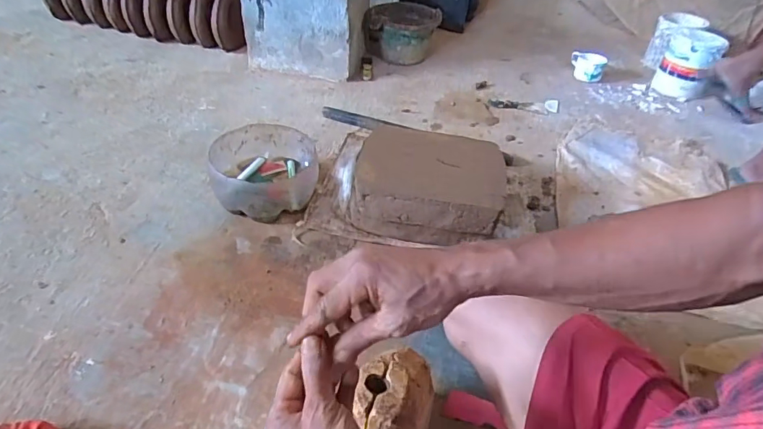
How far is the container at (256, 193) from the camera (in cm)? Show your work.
Edge pixels: (208, 171), (319, 171)
True size ≈ 25.6 cm
Size in the image = 319 - 208 = 111 px
Focal length ≈ 470 px
Depth = focal length × true size / size in the image = 470 × 25.6 / 111 = 108.4 cm
